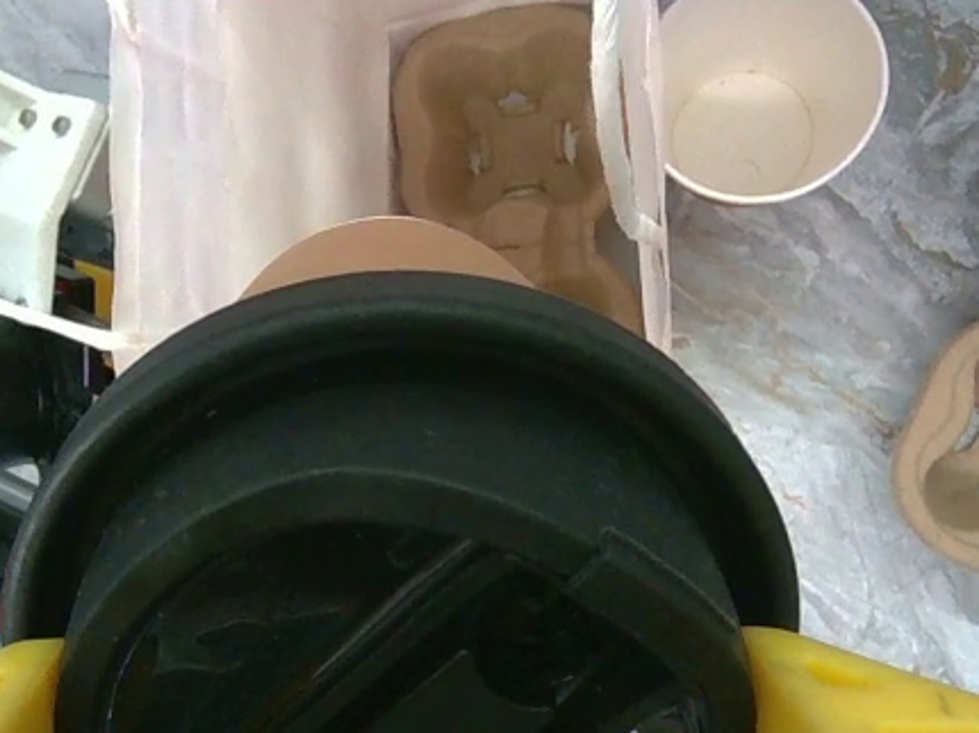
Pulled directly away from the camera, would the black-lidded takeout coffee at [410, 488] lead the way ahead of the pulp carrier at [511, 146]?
no
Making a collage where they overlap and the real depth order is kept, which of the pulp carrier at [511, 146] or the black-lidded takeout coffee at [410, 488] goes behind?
the pulp carrier
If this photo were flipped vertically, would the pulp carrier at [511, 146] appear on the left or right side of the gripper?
right
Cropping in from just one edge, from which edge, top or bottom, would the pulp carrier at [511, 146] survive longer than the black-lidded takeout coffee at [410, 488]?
bottom
